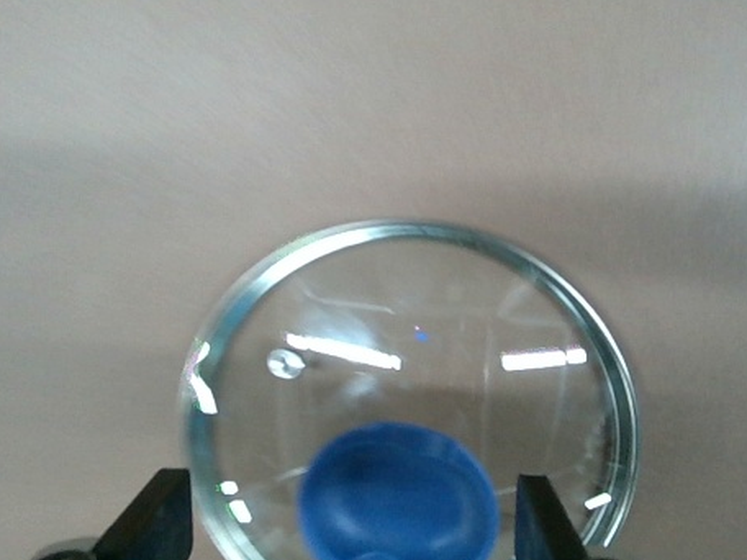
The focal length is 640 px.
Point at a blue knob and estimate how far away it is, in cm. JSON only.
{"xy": [400, 506], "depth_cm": 19.0}
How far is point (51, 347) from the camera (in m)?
0.250
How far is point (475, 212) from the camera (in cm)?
22.8
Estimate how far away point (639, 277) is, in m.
0.229
